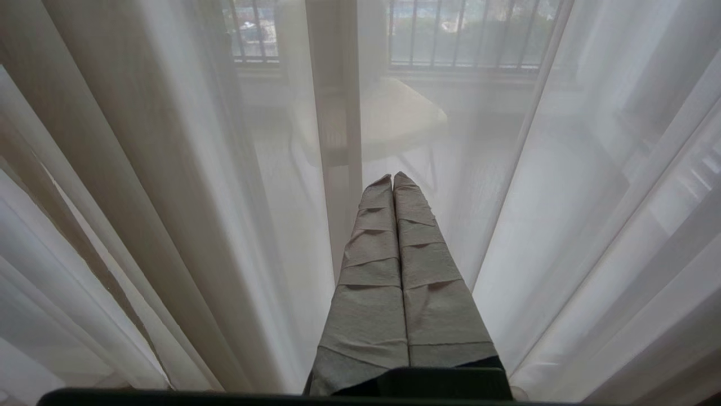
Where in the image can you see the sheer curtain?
(169,170)

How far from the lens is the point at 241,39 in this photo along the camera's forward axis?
0.393 m

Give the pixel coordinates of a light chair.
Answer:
[395, 119]
